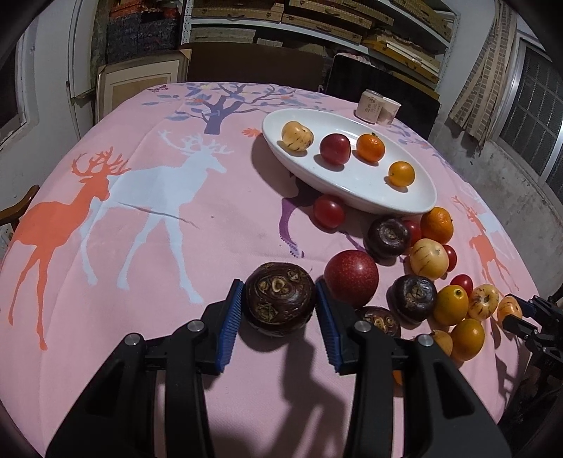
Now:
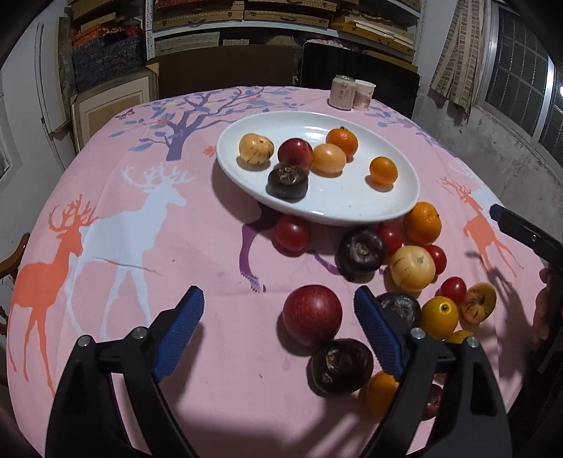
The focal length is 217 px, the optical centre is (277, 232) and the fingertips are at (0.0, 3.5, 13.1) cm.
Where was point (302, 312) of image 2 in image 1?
[349, 269]
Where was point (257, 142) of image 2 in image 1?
[300, 129]
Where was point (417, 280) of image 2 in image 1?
[435, 268]
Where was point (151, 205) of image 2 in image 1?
[191, 166]
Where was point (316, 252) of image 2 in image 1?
[347, 232]
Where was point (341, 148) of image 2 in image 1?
[370, 151]
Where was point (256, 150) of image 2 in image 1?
[299, 136]
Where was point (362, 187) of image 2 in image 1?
[386, 187]
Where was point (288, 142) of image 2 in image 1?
[331, 136]
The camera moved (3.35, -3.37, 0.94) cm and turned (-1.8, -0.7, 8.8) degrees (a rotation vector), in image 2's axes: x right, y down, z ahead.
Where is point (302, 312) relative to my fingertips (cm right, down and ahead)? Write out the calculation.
Same point in image 1: (349, 269)
Lens distortion: small
Without the rotation = (349, 269) rotated by (1.8, 0.7, -8.8) degrees = (356, 251)
Shift in y = 251 − 312 = -61 px
Pixels from centre = 251 − 232 = 19 px
Depth = (focal length × move down − pixels from centre × move ahead) ÷ shift = (217 × (-3.37) − 19 × 0.94) ÷ (-61) = (-731.29 − 17.86) ÷ (-61) = -749.15 ÷ (-61) = 12.3 cm
Right of the camera ≈ 1.5 cm
Down from the camera ≈ 4.8 cm
From the fingertips = (right, down, depth) − fingertips = (1.5, 4.8, 12.3) − (0.0, 3.5, 13.1) = (1.5, 1.3, -0.8) cm
Between the fingers? maybe
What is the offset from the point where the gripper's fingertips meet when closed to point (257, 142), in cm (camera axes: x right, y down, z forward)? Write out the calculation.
Same point in image 1: (300, 129)
Lens distortion: too large to triangulate
Depth ≈ 22.7 cm
Right of the camera ≈ -2.3 cm
Down from the camera ≈ -10.1 cm
From the fingertips = (right, down, depth) − fingertips = (-2.3, -10.1, 22.7) − (0.0, 3.5, 13.1) = (-2.3, -13.6, 9.6) cm
Between the fingers? no
